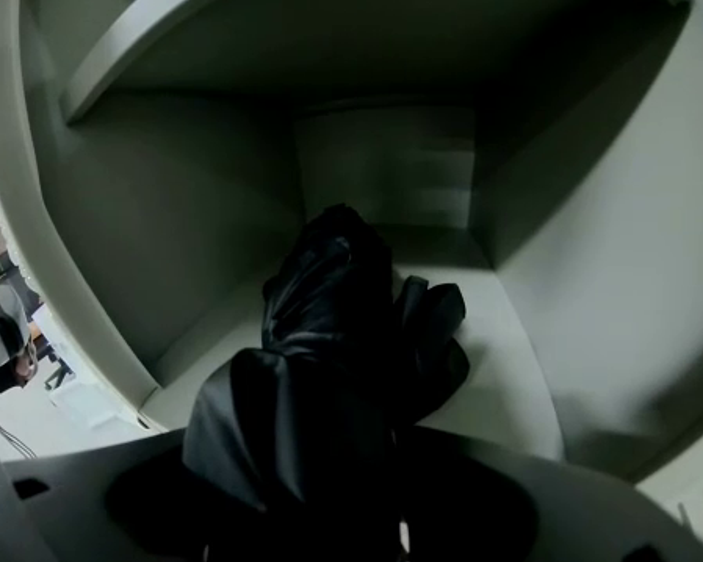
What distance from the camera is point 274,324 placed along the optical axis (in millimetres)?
117

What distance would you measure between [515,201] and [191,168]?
30.1 cm

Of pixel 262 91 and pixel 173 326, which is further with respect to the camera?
pixel 262 91

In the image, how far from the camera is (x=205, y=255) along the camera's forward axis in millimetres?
204

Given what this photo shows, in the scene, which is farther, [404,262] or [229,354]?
[404,262]

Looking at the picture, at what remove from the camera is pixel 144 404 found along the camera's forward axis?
11.0 centimetres

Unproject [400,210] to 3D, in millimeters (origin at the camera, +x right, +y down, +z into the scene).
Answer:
(87, -124, 419)

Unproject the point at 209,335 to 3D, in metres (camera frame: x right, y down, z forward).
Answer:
(-0.122, 0.046, 0.177)

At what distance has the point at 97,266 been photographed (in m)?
0.101

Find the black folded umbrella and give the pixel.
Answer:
[338,365]

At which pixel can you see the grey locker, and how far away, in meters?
(512, 365), 0.144 meters

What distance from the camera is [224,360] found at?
15.2cm

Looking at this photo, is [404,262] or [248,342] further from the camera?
[404,262]

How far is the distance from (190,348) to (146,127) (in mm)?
183

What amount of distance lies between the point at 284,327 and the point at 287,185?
32.0 cm

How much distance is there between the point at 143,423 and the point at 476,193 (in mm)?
475

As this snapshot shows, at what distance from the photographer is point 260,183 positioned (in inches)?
11.54

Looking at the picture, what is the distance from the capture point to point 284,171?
0.358 m

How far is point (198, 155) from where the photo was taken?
0.184 metres
